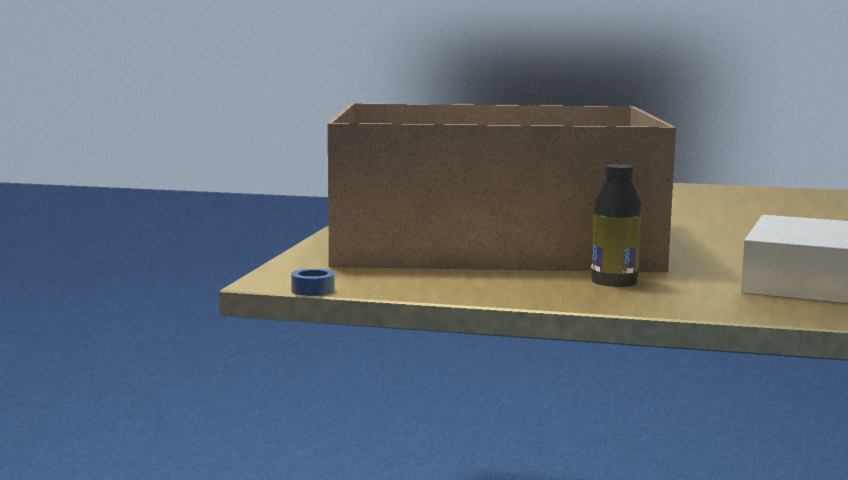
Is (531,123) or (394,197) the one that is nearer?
(394,197)

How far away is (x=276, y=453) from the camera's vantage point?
100.08 inches

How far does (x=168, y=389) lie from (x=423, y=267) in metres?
1.844

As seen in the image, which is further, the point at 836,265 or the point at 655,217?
the point at 655,217

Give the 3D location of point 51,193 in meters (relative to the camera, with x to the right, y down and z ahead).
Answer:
(-2.093, -0.261, 6.179)

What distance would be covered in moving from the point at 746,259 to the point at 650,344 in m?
0.173

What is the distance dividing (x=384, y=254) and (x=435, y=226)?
0.069m

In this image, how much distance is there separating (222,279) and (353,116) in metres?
2.761

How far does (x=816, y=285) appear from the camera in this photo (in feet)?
3.818

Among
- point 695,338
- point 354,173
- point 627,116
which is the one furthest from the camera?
point 627,116

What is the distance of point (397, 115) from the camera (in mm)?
1559

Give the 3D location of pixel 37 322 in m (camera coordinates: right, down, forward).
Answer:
(-1.265, 0.270, 3.600)

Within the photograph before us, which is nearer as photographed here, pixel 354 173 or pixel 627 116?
pixel 354 173

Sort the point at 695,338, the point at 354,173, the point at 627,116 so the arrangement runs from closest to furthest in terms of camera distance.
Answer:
the point at 695,338
the point at 354,173
the point at 627,116

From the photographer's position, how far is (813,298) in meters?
1.167

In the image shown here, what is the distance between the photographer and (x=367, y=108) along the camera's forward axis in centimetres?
155.8

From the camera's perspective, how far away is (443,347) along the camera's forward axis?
132.64 inches

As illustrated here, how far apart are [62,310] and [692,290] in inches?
116.97

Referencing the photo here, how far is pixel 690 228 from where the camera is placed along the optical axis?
5.129 ft

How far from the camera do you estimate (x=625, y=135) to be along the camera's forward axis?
49.68 inches

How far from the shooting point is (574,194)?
1277 mm

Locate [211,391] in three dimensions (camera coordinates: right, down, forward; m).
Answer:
(-0.571, 0.407, 2.956)

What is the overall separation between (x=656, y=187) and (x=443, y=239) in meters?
0.254
